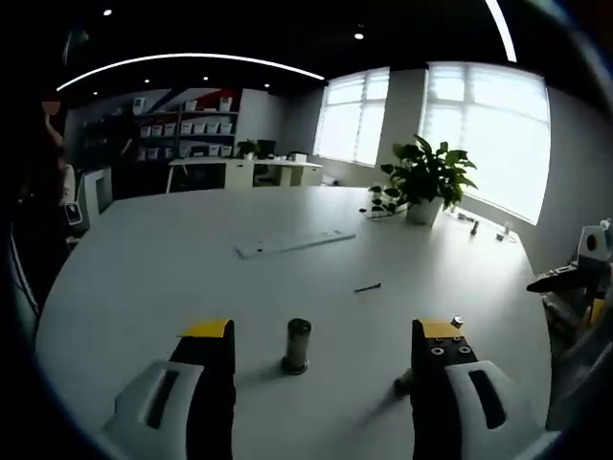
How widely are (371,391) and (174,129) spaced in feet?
18.847

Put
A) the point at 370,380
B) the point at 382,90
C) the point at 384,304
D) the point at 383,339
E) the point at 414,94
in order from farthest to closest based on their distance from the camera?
the point at 382,90
the point at 414,94
the point at 384,304
the point at 383,339
the point at 370,380

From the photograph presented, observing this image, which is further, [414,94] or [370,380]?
[414,94]

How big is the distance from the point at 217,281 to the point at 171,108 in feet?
19.131

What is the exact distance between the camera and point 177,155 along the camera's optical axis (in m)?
3.902

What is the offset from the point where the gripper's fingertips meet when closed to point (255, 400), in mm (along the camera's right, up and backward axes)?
(-59, -87, -11)

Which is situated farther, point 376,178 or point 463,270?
point 376,178

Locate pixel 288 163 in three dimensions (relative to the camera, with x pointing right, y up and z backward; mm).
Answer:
(-507, 1173, -3230)

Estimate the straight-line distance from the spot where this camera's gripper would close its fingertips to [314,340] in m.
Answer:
0.110

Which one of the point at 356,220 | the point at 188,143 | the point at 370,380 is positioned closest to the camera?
the point at 370,380

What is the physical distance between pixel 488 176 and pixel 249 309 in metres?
2.575

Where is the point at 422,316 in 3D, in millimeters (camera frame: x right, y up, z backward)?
(155, -124, -257)

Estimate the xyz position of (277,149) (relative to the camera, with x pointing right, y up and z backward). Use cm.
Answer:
(-121.2, 242.1, -544.5)

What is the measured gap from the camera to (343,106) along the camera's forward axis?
348.8cm

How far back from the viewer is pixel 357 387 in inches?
5.99

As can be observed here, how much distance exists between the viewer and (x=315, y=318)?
0.240 metres

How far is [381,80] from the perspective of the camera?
264.5 centimetres

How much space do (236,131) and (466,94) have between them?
5062 mm

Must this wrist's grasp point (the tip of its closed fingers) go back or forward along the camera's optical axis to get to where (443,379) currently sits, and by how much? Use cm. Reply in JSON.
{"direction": "back", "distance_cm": 6.5}

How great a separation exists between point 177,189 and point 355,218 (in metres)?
4.362

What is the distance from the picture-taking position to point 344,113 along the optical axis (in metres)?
3.491

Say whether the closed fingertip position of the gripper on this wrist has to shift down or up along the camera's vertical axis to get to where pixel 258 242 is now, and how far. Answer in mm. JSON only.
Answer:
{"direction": "up", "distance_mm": 39}

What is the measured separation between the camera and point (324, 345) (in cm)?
20.1

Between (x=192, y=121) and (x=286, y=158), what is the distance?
9.496ft

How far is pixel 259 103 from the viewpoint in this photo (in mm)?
4614

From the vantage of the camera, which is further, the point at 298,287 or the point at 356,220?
the point at 356,220

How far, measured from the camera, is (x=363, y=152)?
3250 mm
